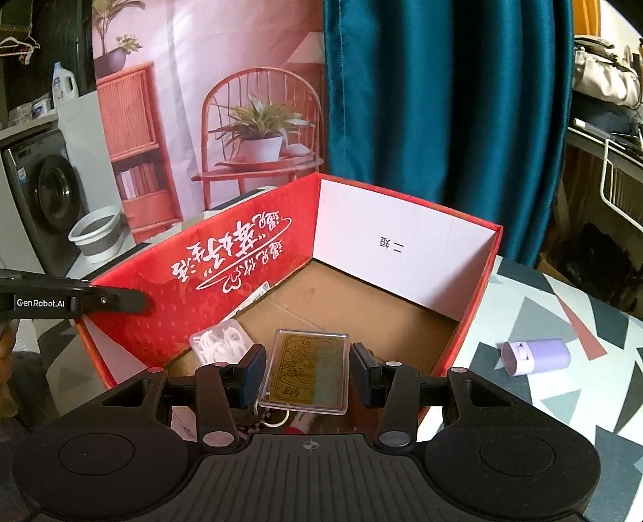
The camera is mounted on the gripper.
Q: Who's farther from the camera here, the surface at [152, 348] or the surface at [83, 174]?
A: the surface at [83, 174]
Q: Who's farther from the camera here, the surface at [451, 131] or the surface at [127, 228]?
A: the surface at [127, 228]
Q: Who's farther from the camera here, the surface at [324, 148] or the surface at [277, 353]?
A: the surface at [324, 148]
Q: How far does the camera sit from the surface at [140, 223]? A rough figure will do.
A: 995 mm
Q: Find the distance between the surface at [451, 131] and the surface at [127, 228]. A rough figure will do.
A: 1861 mm
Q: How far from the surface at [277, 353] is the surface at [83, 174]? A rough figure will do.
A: 2049 mm
